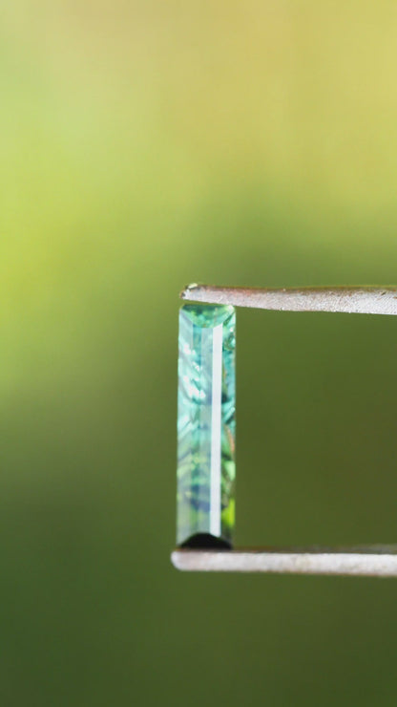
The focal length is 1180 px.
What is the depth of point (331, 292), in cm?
7.2
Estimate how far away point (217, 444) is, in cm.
7.3
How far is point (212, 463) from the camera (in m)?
0.073
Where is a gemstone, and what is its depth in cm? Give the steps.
Location: (205, 425)
Opposite edges: (203, 546), (207, 305)
Apparent span = sqrt((207 - 203)^2 + (546 - 305)^2) = 241 px
True span ≈ 1.5 cm
Depth = focal length * true span / apparent span = 1180 * 1.5 / 241 = 7.3 cm
